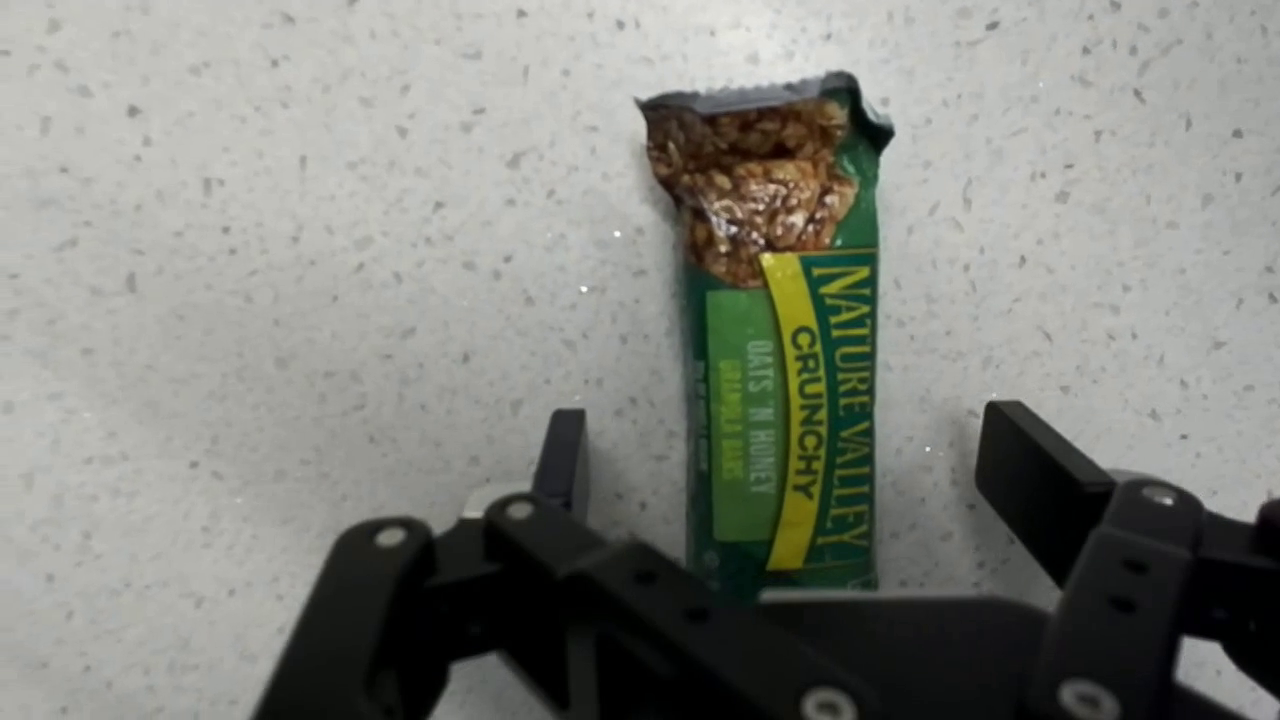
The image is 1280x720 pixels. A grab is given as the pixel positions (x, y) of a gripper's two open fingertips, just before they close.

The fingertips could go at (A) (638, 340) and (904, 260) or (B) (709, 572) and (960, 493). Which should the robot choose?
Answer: A

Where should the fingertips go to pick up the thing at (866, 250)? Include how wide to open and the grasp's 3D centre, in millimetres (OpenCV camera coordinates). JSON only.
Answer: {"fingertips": [[634, 358], [908, 335]], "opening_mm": 62, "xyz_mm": [29, -3, 165]}

